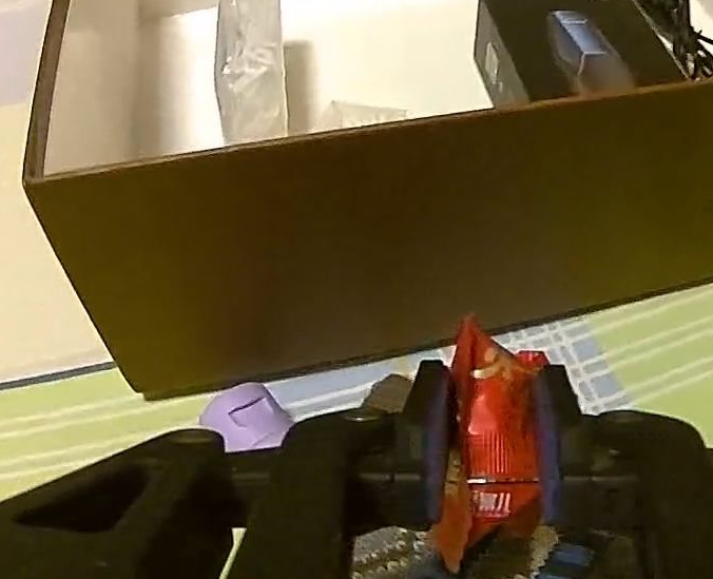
(1) the depth at the point at [350, 370]?
Solution: 303 mm
(2) What's the depth of the black carton in this frame?
Solution: 340 mm
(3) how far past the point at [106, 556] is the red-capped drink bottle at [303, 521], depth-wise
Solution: I can't find the red-capped drink bottle in this picture.
(4) Point to a red snack packet, then give the depth in mm.
Solution: [485, 475], 134 mm
(5) Find the distance between the point at [640, 387] and the point at [567, 94].
Solution: 128 mm
(6) For this image, determine the depth of the brown box at [497, 215].
Solution: 246 mm
